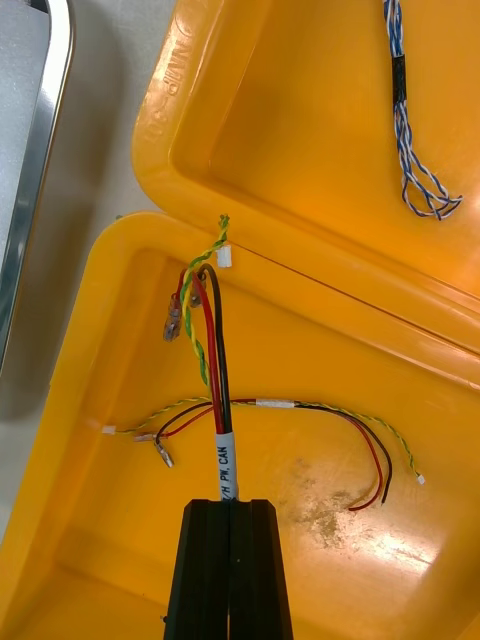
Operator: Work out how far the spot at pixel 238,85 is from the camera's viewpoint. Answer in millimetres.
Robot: 195 millimetres
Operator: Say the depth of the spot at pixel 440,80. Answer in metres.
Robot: 0.186 metres
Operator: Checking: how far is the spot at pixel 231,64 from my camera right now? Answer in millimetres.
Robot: 182 millimetres
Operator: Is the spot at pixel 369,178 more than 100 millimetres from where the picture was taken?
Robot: yes
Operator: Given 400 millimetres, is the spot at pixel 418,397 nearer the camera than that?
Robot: yes
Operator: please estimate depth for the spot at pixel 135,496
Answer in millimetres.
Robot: 274 millimetres
